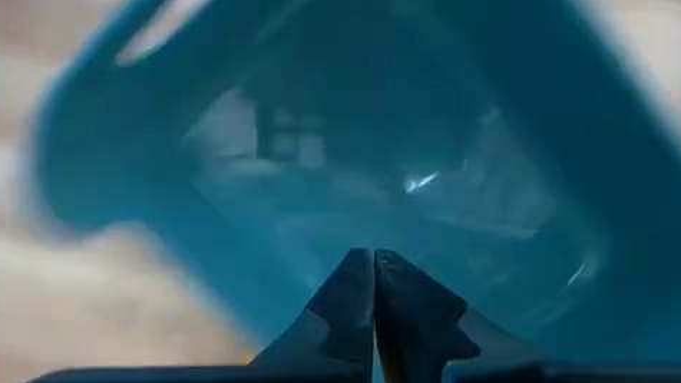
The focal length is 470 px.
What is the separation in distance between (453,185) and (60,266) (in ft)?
0.61

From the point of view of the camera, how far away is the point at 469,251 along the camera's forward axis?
20.8 centimetres

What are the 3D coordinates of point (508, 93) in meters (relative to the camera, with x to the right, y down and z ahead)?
(0.069, -0.040, 0.190)

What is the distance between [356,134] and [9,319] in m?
0.19

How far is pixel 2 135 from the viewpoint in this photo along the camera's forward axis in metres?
0.20

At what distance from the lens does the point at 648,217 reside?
0.20m

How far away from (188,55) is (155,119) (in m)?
0.03

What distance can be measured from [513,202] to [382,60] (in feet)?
0.27

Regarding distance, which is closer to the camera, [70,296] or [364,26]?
[364,26]

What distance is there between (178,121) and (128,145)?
0.03 m

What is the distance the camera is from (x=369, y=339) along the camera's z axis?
6.5 cm

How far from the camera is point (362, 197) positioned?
0.20m

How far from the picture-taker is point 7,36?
0.19 metres

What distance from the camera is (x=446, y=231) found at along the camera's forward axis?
20.6cm

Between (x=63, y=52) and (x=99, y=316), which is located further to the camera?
(x=99, y=316)

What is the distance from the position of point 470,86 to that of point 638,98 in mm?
66

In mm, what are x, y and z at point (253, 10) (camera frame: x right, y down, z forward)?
(-35, -72, 183)

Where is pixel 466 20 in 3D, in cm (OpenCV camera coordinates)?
(4.9, -6.7, 18.0)

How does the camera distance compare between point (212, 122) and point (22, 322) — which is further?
point (22, 322)

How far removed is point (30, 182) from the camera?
8.04 inches

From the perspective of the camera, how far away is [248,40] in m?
0.19
